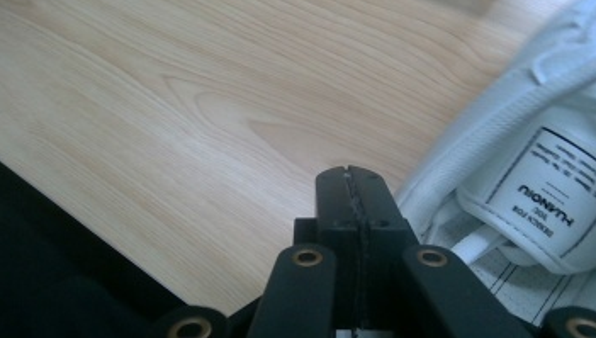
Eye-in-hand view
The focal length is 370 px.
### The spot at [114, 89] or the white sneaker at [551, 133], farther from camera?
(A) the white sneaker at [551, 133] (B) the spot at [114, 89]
(B)

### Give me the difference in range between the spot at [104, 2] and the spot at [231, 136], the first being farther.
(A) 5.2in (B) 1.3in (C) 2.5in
(C)

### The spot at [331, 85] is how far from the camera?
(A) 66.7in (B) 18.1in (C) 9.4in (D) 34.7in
(C)

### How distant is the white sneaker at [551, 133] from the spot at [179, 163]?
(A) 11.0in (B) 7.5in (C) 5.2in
(B)

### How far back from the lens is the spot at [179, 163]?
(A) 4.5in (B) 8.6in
(B)

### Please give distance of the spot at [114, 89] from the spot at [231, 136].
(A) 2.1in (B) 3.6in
(B)

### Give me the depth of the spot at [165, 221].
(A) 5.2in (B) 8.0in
(B)

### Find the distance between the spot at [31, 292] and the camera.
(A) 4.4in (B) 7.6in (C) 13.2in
(B)

